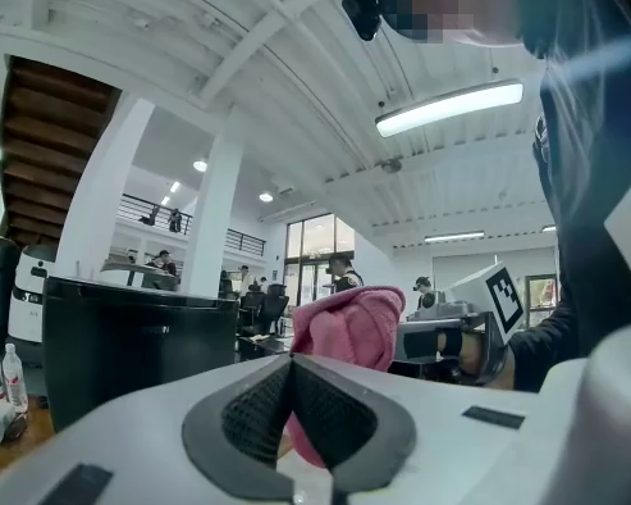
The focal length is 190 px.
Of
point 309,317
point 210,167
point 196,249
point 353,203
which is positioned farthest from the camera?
point 353,203

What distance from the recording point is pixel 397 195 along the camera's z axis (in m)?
3.031

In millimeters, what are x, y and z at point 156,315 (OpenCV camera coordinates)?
(-308, 125, 293)

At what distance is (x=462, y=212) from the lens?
3.275 m

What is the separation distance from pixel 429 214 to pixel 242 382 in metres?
4.199

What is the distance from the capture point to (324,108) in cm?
160.4

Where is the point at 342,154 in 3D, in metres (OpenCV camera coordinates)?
(0.345, -1.186, 2.235)

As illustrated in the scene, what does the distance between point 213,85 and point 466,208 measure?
4.063m

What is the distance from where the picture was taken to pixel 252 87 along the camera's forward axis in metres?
1.357

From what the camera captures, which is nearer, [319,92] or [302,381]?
[302,381]

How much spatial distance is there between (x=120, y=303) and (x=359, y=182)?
2.643 m

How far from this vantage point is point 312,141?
2.043m

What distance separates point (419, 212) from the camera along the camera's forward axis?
137.53 inches

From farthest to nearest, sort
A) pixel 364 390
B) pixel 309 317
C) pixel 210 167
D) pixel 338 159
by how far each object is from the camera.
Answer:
1. pixel 338 159
2. pixel 210 167
3. pixel 309 317
4. pixel 364 390

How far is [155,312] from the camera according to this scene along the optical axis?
0.958 ft

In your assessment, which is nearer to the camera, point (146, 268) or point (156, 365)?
point (156, 365)

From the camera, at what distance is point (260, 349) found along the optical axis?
54.24 inches

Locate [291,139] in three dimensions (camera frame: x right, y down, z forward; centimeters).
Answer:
(-24.5, -127.5, 199.4)

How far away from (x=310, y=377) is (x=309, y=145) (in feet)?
7.872

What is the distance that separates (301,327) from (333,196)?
2914 mm

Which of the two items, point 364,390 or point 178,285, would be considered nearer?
point 364,390

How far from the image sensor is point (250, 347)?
1457 millimetres

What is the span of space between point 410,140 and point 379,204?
153.2cm
